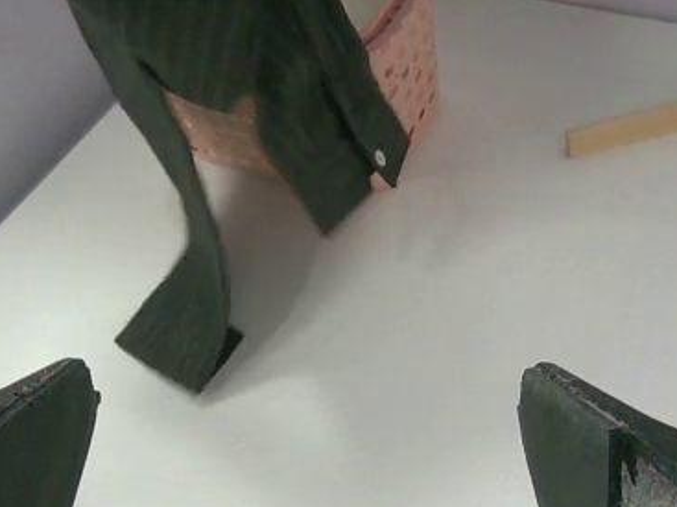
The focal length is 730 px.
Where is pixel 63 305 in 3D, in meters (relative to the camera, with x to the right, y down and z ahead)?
(-0.260, 0.049, 0.681)

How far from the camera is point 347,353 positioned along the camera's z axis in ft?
1.859

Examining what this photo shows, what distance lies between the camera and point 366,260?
0.613 meters

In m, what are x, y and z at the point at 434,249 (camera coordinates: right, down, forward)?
(0.079, -0.003, 0.601)

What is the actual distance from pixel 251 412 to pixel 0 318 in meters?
0.299

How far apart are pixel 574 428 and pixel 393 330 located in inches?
17.68

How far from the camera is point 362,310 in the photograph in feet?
1.920

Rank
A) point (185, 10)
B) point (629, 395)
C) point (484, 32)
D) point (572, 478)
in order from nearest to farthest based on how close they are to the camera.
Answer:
point (572, 478), point (185, 10), point (629, 395), point (484, 32)

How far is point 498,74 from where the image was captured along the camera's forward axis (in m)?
0.698

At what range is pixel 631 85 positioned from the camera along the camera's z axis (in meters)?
0.645

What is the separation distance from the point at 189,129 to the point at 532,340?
0.366m

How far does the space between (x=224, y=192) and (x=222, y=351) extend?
0.178 metres

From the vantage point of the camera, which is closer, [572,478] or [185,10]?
[572,478]

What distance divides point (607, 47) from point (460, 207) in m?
0.220

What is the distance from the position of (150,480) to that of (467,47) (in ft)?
1.646

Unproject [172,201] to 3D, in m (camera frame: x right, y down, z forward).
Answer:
(-0.164, -0.051, 0.720)

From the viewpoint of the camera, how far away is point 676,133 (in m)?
0.602

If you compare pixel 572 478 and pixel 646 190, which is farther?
pixel 646 190

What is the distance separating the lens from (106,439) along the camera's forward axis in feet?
1.908

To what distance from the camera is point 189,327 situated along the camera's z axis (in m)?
0.602

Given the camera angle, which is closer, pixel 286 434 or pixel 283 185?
pixel 286 434

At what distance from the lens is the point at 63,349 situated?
64.9cm

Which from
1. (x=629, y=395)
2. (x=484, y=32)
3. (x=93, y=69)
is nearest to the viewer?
(x=629, y=395)
